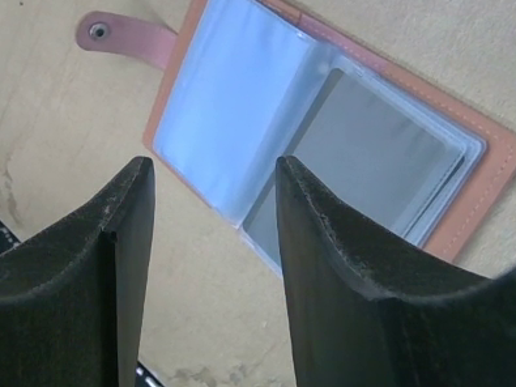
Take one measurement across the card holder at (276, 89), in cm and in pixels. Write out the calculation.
Real size: about 19.5 cm
Opposite edges: (84, 18), (464, 241)
Apparent size = sqrt((464 - 84)^2 + (241 - 18)^2) = 441 px
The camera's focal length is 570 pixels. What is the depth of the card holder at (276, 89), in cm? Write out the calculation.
Depth = focal length * real size / apparent size = 570 * 19.5 / 441 = 25.2 cm
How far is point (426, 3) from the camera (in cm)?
20.9
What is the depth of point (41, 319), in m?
0.054
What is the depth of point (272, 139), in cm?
24.5
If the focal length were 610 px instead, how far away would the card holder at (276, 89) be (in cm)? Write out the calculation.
Depth = focal length * real size / apparent size = 610 * 19.5 / 441 = 27.0 cm
